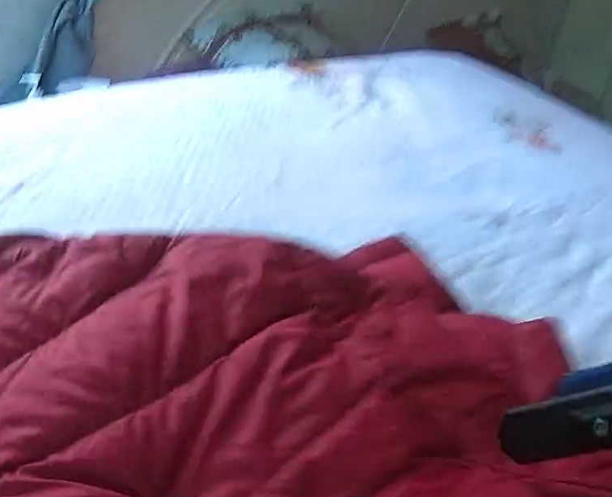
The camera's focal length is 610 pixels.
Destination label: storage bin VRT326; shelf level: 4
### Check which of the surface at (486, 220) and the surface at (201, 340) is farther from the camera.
surface at (486, 220)

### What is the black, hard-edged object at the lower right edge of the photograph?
Part of the gripper

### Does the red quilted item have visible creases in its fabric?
Yes, the red quilted item has visible creases.

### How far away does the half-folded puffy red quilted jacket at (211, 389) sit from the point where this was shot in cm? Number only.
20.1

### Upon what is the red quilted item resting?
On a white sheet

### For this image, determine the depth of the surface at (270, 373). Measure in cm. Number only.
20.6

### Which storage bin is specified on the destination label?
The specified storage bin is VRT326.

